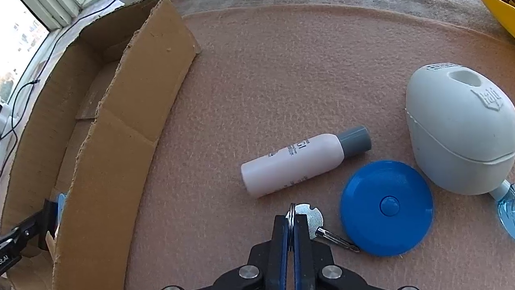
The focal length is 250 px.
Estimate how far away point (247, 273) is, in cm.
7.7
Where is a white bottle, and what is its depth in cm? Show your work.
Position in the image: (294, 163)
Edge pixels: (244, 182), (369, 136)
Span in the image = sqrt((369 - 244)^2 + (182 - 136)^2) = 133 px
True span: about 7.0 cm
Distance from the camera = focal length * true span / span in the image = 250 * 7.0 / 133 = 13.2 cm
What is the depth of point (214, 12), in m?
0.219
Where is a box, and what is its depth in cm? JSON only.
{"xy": [89, 138], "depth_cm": 10.2}
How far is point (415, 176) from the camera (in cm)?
11.8
